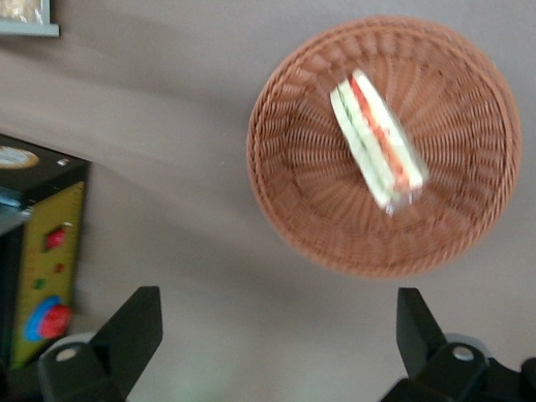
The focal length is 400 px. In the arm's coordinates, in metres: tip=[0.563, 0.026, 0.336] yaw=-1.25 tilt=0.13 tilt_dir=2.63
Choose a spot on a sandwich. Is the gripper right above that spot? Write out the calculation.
Sandwich: at (376, 147)
Where the gripper would land: (325, 140)
Gap right in the picture ≈ 0.053 m
Gap up in the picture ≈ 0.011 m
Picture right, in the arm's axes = (cos(yaw), sin(yaw)) = (cos(-1.25), sin(-1.25)) = (0.315, -0.949)
Picture up, in the arm's axes = (-sin(yaw), cos(yaw)) = (0.949, 0.315)
Move = gap right × picture right + gap up × picture up = 0.053 × (0.315, -0.949) + 0.011 × (0.949, 0.315) = (0.027, -0.047) m
Goal = tip + move = (0.563, 0.026) + (0.027, -0.047) = (0.590, -0.021) m
Length of the move = √(0.027² + (-0.047)²) = 0.054 m
Lined up (within 0.02 m)? 0.054 ≥ 0.02, so no
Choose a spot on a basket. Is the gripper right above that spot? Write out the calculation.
Basket: at (288, 181)
Where the gripper would land: (325, 140)
Gap right in the picture ≈ -0.046 m
Gap up in the picture ≈ -0.050 m
Picture right, in the arm's axes = (cos(yaw), sin(yaw)) = (cos(-1.25), sin(-1.25)) = (0.315, -0.949)
Picture up, in the arm's axes = (-sin(yaw), cos(yaw)) = (0.949, 0.315)
Move = gap right × picture right + gap up × picture up = -0.046 × (0.315, -0.949) + (-0.050) × (0.949, 0.315) = (-0.062, 0.028) m
Goal = tip + move = (0.563, 0.026) + (-0.062, 0.028) = (0.501, 0.054) m
Length of the move = √((-0.062)² + 0.028²) = 0.068 m
Lined up (within 0.02 m)? 0.068 ≥ 0.02, so no
